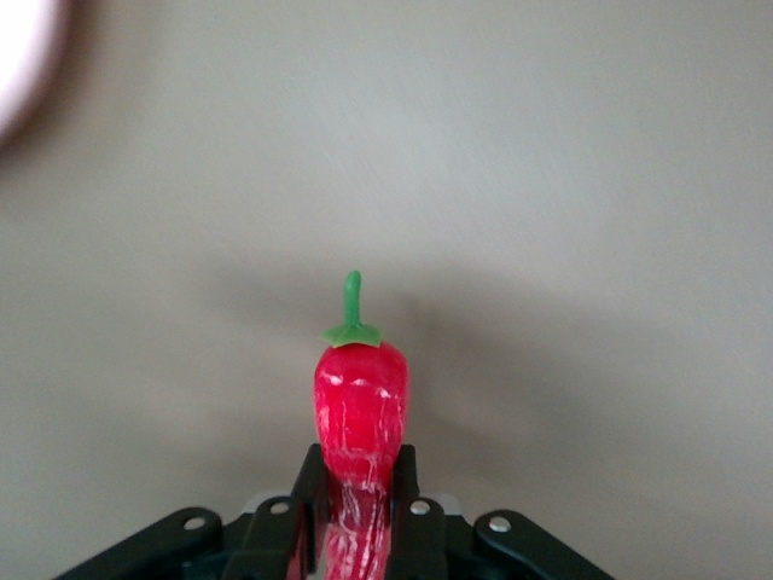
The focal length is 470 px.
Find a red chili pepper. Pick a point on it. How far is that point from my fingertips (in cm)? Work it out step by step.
Where the fingertips would meet: pixel (361, 472), depth ≈ 16.4 cm
Red chili pepper: pixel (360, 375), depth ≈ 13.5 cm
Ahead = object depth - fingertip depth = 13.5 - 16.4 = -2.9 cm
Right of the fingertips ≈ 0.2 cm
Down from the fingertips ≈ -3.9 cm
Total distance = √(ahead² + right² + down²) = √((-2.9)² + 0.2² + (-3.9)²) = 4.9 cm
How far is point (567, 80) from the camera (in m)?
0.195
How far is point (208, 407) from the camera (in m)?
0.233
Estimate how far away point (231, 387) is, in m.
0.230
